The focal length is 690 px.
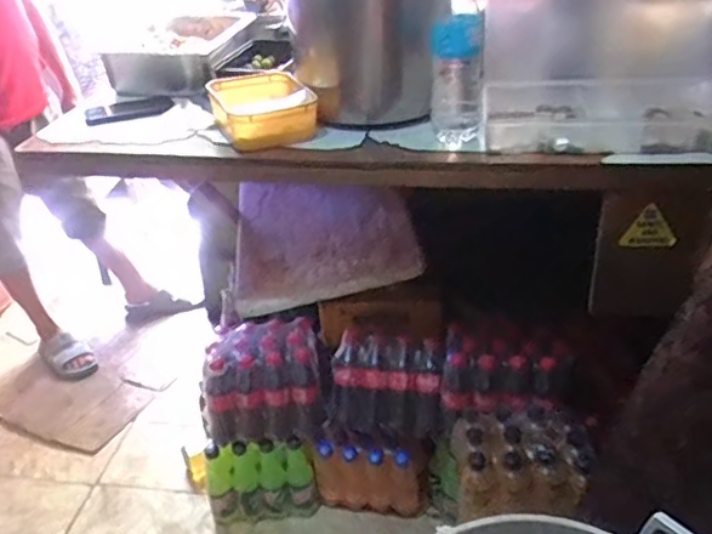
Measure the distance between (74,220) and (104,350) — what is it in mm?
391

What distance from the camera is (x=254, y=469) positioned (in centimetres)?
147.4

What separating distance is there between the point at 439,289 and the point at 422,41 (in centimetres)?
54.7

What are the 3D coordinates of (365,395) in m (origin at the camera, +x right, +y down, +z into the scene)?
(0.019, 0.254, 1.388)

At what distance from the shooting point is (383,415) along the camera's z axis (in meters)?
1.393

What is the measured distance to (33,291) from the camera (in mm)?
1884

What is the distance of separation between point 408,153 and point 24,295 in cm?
130.1

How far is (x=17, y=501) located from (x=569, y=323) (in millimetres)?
1289

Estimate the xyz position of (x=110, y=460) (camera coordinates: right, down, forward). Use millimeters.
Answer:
(-596, 469, 1691)

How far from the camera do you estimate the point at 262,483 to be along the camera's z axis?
1481mm

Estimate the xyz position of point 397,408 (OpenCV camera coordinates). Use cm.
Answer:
(8.1, 27.9, 138.0)

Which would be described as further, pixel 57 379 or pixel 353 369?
pixel 57 379

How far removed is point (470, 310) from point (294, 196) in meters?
0.447

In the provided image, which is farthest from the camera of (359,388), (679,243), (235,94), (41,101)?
(41,101)

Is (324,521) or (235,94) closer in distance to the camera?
(235,94)

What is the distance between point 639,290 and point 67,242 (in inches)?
61.55

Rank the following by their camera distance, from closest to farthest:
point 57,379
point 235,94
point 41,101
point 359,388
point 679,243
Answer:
point 679,243 → point 235,94 → point 359,388 → point 41,101 → point 57,379

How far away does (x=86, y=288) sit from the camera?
206.4cm

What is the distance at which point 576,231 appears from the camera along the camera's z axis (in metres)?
1.149

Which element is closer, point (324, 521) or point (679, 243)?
point (679, 243)

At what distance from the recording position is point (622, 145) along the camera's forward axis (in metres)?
1.050

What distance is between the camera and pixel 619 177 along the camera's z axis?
1053mm

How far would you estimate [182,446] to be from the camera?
1.685 m
